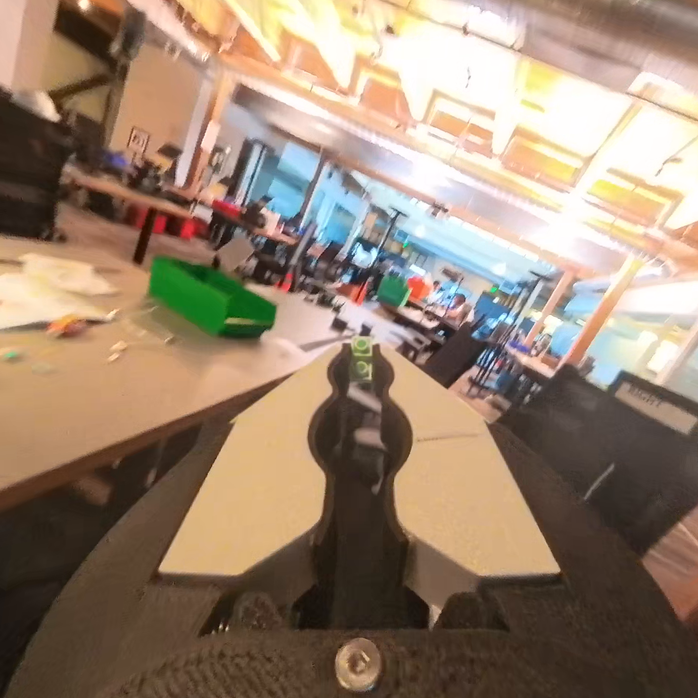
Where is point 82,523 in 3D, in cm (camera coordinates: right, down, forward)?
(-82.7, 56.0, 125.8)

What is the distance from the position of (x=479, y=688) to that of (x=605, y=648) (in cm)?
2.0

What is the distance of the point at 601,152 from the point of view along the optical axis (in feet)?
15.816

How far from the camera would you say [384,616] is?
0.701 m

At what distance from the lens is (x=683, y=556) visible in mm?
3239

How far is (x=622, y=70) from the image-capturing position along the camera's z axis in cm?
238.1

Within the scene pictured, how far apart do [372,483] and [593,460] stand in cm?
74.6

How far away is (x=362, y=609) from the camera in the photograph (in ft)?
2.268

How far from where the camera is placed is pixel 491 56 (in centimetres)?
464.0

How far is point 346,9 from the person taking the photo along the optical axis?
5099mm

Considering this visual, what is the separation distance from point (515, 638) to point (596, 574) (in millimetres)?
20

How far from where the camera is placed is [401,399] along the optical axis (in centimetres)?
10.3

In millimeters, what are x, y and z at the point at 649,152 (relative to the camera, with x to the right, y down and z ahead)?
(3401, -2150, 4677)

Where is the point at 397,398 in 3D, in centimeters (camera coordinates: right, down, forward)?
(1.3, 1.4, 10.3)

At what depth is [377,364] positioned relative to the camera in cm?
12.7
